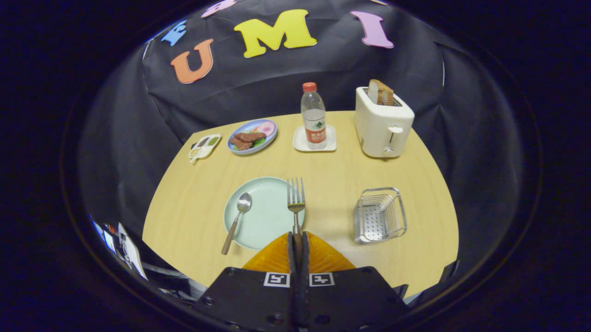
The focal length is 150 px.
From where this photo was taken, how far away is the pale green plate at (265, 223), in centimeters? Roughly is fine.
32 cm

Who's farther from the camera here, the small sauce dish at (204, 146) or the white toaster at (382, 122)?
The small sauce dish

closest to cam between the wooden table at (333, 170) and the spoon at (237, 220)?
The spoon

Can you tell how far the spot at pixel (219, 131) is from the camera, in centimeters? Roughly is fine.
69 cm

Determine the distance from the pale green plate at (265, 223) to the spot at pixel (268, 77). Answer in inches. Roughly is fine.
27 in

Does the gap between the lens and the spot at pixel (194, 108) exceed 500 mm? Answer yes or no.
Yes

